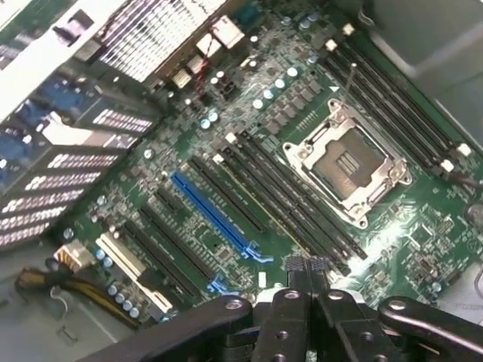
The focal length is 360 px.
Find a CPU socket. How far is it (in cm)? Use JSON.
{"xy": [346, 160], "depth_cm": 31.3}
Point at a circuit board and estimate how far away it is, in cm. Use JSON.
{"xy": [414, 242], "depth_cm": 31.3}
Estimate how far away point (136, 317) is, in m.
0.307
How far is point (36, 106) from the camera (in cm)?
19.4
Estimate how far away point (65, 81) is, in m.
0.189
